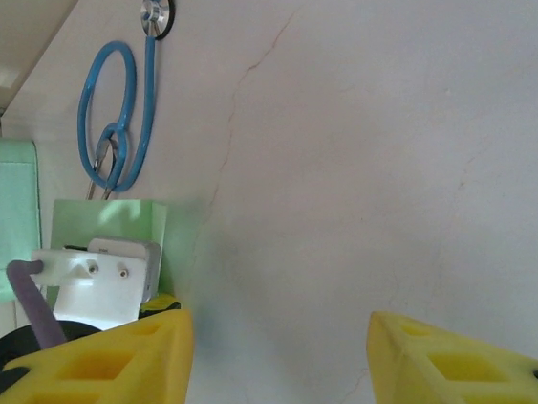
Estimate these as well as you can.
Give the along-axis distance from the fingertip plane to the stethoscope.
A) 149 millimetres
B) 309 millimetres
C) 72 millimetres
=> B)
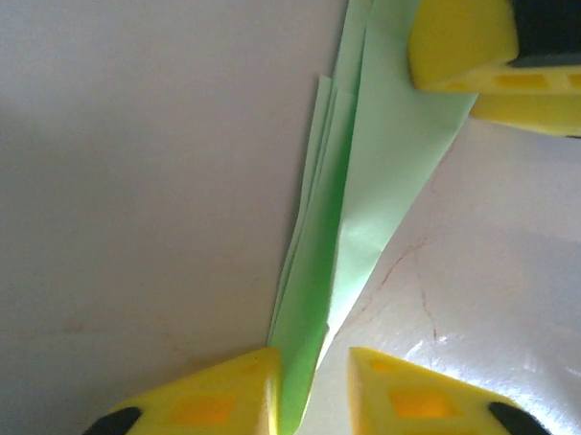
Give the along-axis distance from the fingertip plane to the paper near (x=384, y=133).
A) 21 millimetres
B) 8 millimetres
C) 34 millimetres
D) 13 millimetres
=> C)
